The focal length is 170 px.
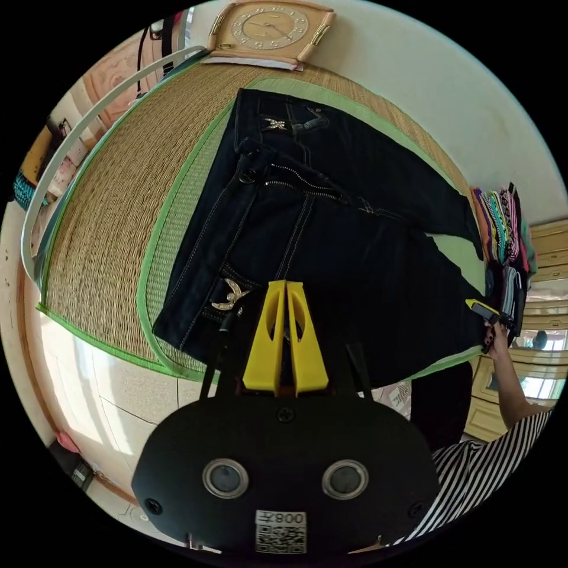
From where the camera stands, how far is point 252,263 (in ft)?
0.590

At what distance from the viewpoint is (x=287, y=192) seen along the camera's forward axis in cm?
19.1

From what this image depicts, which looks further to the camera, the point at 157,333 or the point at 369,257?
the point at 369,257

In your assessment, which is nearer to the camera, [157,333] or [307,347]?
[307,347]

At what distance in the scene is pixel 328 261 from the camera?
20.4 cm

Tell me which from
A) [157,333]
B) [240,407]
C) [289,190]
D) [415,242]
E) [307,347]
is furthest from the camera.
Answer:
[415,242]

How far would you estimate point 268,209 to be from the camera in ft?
0.611

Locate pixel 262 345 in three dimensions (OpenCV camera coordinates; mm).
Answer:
(-12, 27, 77)

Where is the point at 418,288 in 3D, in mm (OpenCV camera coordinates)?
(239, -2, 248)

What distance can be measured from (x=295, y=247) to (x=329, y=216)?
6.9cm

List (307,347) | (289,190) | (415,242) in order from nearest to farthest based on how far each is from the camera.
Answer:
(307,347) → (289,190) → (415,242)

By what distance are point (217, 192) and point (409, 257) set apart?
1.050ft

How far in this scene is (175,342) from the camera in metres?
0.154

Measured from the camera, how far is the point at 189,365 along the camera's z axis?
0.556ft

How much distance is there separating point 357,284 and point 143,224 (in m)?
0.306

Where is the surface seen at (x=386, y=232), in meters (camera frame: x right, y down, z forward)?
(0.163, -0.094, 0.235)

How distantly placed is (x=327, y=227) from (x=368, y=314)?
0.430 ft

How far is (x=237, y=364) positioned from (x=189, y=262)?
0.141 m

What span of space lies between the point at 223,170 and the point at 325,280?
19.6 cm

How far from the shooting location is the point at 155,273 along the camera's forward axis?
0.167 meters

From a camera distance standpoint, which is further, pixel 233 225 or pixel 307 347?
pixel 233 225

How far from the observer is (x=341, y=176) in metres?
0.219

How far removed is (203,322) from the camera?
0.161 m
